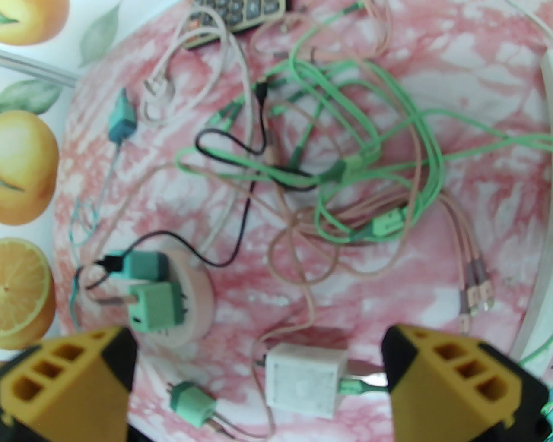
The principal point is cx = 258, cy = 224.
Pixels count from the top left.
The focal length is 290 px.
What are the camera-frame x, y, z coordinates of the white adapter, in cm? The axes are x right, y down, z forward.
3.1, 12.3, 17.7
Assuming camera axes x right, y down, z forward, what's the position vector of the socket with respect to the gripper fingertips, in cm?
-5.9, 3.3, 14.9
